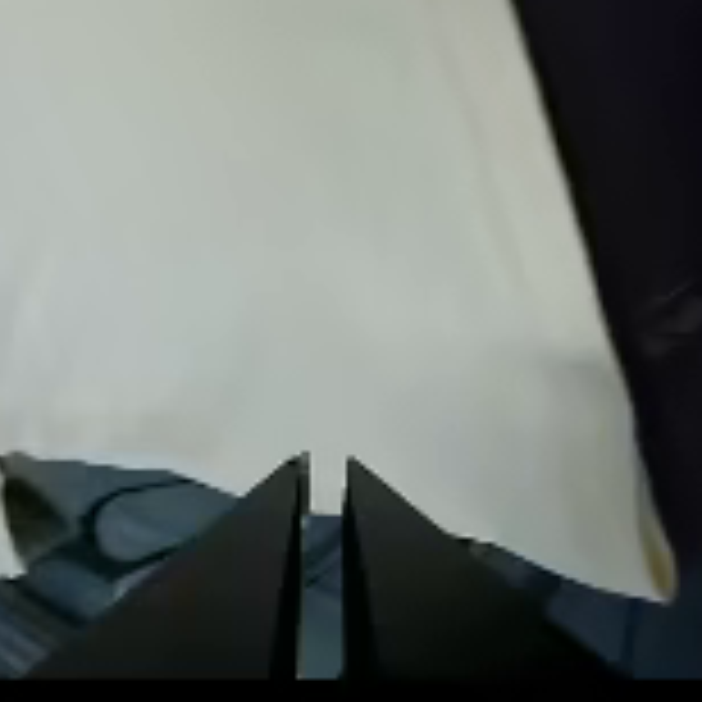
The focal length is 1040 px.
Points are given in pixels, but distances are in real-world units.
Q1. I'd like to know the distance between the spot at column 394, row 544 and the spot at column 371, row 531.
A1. 0.007 m

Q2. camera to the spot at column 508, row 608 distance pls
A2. 0.137 m

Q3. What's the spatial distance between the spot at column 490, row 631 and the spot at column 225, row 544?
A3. 0.044 m

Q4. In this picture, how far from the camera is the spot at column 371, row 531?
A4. 0.164 m

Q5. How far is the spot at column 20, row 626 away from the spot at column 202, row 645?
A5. 0.587 m

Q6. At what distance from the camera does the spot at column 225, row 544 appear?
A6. 0.155 m

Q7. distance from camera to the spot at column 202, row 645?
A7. 0.126 m

